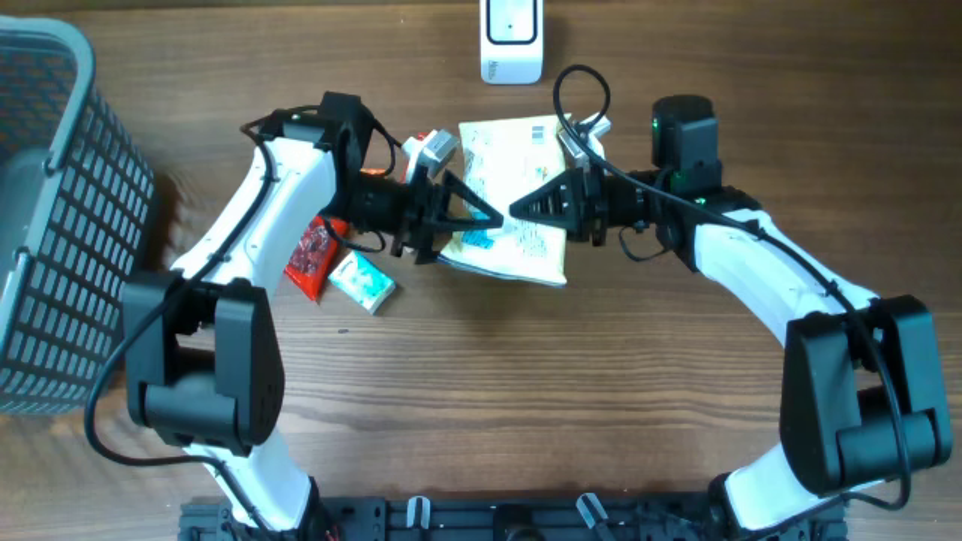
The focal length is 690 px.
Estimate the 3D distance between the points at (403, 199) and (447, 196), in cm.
4.5
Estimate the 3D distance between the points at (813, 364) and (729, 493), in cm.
27.9
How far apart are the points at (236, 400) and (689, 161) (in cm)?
46.2
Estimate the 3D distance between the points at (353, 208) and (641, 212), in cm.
29.5
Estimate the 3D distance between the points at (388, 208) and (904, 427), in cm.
47.0
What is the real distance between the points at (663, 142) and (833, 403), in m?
0.322
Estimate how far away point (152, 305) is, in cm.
45.4
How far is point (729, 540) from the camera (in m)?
0.704
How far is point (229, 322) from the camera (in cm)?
45.1
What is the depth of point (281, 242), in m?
0.533
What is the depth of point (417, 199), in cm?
70.9
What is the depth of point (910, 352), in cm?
45.1
